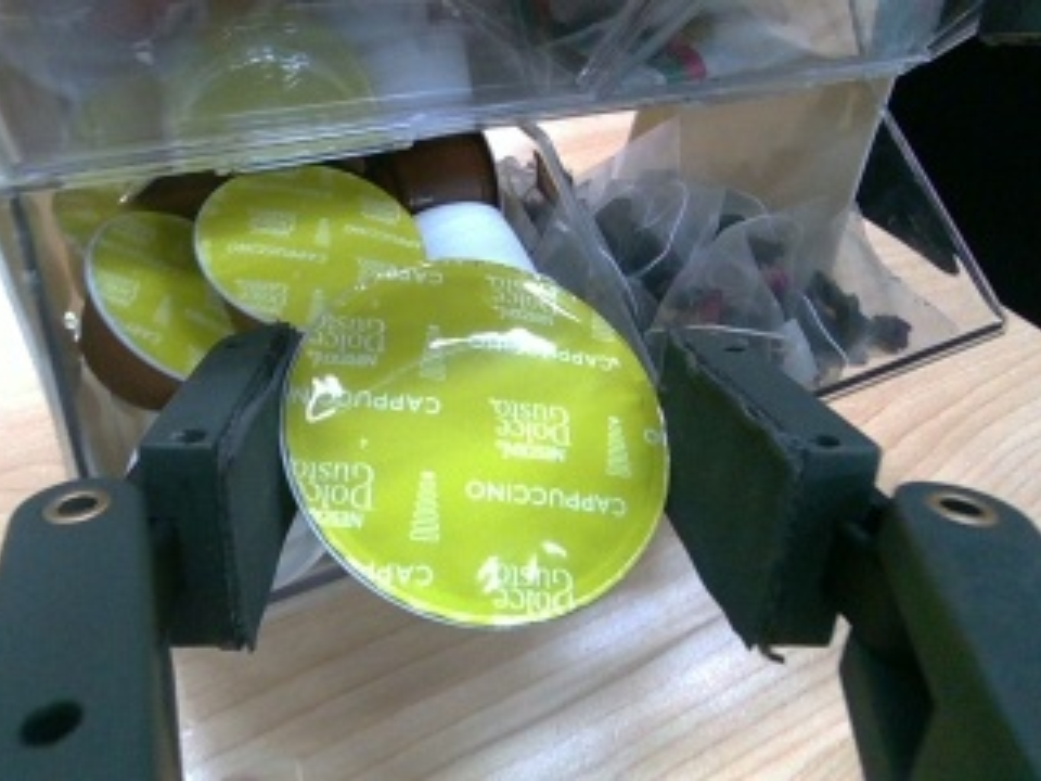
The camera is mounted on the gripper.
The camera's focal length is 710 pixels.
To grasp the green coffee pod near (473, 444), the gripper must open about 5cm.
